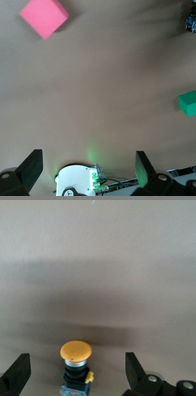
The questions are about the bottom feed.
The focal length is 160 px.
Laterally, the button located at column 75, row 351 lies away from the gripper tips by 0.5 cm to the left.
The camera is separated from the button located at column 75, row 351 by 20.5 cm.
